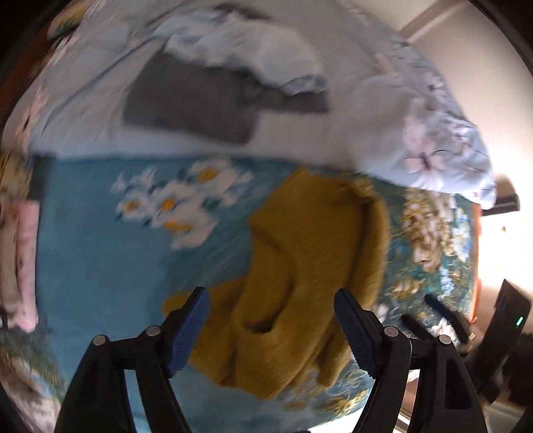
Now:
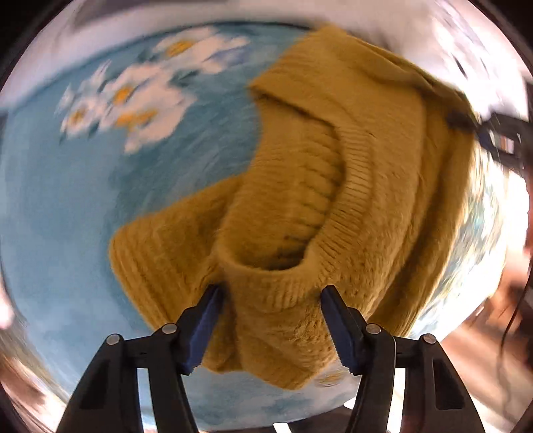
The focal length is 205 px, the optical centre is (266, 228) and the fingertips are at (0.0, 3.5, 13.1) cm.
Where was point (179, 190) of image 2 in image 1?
[206, 279]
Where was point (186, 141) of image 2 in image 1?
[212, 250]
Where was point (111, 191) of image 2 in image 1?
[160, 270]
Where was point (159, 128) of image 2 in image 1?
[194, 237]
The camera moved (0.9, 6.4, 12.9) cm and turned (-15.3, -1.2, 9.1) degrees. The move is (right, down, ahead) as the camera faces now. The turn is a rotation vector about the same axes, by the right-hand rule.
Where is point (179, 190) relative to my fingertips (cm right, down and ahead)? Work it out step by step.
Same point in image 1: (206, 279)
Lens distortion: too large to triangulate
Depth ~ 19.4 cm
Right of the camera ~ -8.9 cm
Down from the camera ~ -3.9 cm
From the fingertips = (right, down, depth) - fingertips = (-8.9, -3.9, 19.4) - (0.0, 3.5, 13.1) = (-8.9, -7.4, 6.3) cm
Between the fingers? no
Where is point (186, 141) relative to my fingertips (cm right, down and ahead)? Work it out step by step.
Same point in image 1: (212, 250)
Lens distortion: too large to triangulate
Depth ~ 19.1 cm
Right of the camera ~ -8.4 cm
Down from the camera ~ -9.1 cm
From the fingertips = (right, down, depth) - fingertips = (-8.4, -9.1, 19.1) - (0.0, 3.5, 13.1) = (-8.4, -12.6, 6.0) cm
Between the fingers? no
